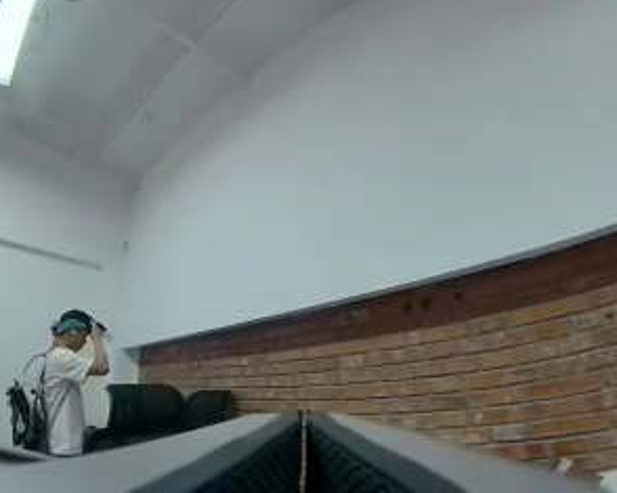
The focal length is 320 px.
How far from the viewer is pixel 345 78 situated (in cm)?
150.1

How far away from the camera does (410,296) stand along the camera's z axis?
1.156 m

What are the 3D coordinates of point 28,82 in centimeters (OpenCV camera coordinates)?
(-229.2, -137.4, 194.1)

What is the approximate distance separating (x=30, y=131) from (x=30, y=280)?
145.0cm

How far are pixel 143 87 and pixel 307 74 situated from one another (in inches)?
56.70

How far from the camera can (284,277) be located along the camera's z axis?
1.392 metres

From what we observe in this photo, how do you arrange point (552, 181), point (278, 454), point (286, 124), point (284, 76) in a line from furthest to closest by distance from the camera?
point (284, 76), point (286, 124), point (552, 181), point (278, 454)

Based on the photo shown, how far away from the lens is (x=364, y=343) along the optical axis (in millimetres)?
1224

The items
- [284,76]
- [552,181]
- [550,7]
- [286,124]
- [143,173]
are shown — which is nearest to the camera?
[552,181]

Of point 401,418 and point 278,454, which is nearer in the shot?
point 278,454

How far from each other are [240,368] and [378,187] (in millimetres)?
1177

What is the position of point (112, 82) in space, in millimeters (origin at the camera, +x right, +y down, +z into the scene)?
(-1560, -1324, 2151)

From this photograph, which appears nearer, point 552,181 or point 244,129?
point 552,181

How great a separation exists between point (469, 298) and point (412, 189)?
0.433 m

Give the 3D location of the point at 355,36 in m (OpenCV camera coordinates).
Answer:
(0.258, -1.141, 1.549)

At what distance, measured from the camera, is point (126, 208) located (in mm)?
3019

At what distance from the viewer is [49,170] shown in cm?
247.8

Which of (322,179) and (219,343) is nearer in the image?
(322,179)

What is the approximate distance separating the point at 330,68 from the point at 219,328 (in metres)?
1.520

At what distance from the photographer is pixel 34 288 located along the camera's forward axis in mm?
2130

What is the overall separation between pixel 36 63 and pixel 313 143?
2.342 m

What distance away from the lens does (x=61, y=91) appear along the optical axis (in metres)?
2.105

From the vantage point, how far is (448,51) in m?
1.161
